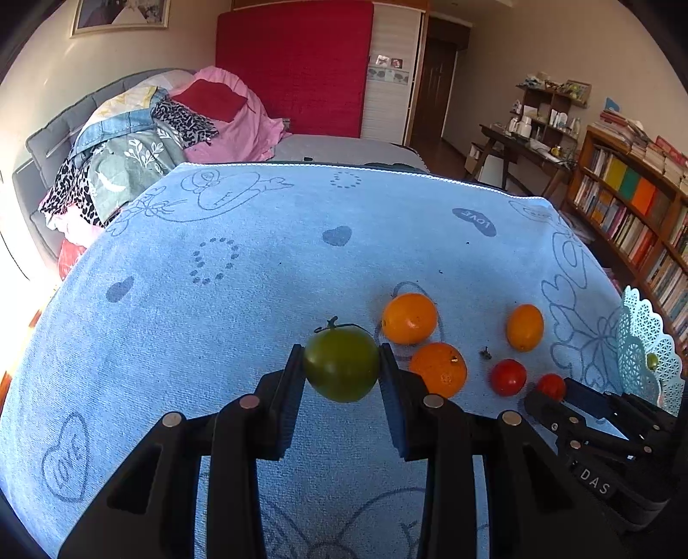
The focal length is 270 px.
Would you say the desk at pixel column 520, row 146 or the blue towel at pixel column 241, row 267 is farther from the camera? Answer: the desk
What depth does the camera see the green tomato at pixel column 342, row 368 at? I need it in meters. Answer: 0.101 meters
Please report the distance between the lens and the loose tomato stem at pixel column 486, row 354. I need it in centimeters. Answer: 18.6 centimeters
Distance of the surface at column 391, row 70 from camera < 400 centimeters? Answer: yes
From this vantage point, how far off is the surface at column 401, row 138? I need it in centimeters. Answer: 292.6 centimeters
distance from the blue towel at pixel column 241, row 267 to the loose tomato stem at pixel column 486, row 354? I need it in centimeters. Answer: 22.4 centimeters
